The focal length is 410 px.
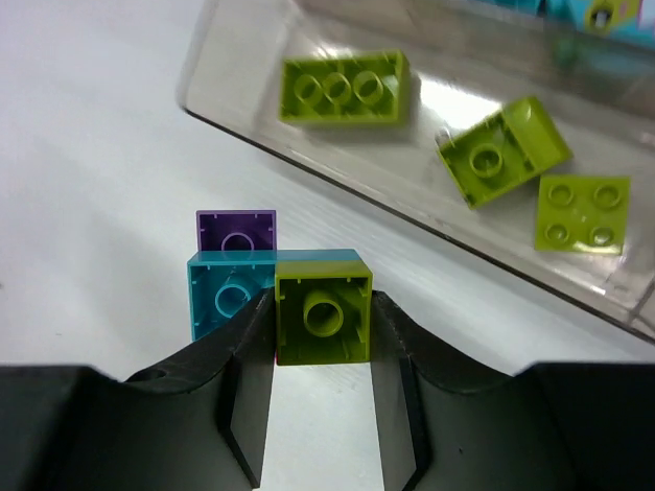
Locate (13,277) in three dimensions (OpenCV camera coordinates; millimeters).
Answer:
(-279, 28, 357)

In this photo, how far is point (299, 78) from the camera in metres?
0.21

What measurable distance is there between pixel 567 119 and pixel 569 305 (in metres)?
0.08

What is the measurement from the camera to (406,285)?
0.708 ft

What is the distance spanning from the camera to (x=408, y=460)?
7.5 centimetres

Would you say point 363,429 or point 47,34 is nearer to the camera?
point 363,429

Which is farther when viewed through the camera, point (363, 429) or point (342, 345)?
point (363, 429)

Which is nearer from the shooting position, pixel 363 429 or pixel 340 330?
pixel 340 330

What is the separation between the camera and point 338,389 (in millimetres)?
234

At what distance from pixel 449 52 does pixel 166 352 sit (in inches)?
10.10

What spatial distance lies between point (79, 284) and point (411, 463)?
326 mm

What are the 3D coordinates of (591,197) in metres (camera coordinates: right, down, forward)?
(0.104, -0.019, 0.162)

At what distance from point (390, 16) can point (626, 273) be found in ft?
0.54

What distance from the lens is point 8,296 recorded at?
36.1 cm

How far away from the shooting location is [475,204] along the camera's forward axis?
176mm

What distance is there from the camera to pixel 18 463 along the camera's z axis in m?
0.03

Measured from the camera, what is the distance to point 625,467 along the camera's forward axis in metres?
0.03
